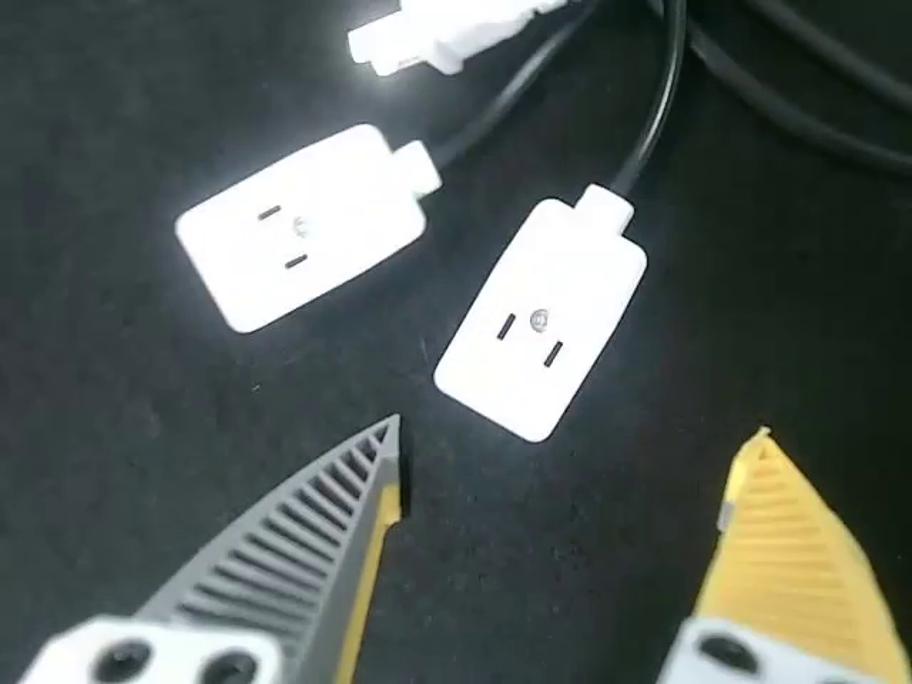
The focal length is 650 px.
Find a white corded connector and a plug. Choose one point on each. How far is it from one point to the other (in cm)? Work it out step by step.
White corded connector: pixel (435, 32), depth ≈ 13.0 cm
Plug: pixel (549, 307), depth ≈ 13.9 cm
Difference in the image plane ≈ 6.0 cm
Depth difference = 13.9 - 13.0 = 0.9 cm
Distance = √(difference in the image plane² + depth difference²) = √(6.0² + 0.9²) = 6.1 cm
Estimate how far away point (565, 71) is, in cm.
14.8
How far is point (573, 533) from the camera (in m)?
0.17
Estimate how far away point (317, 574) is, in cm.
8.6
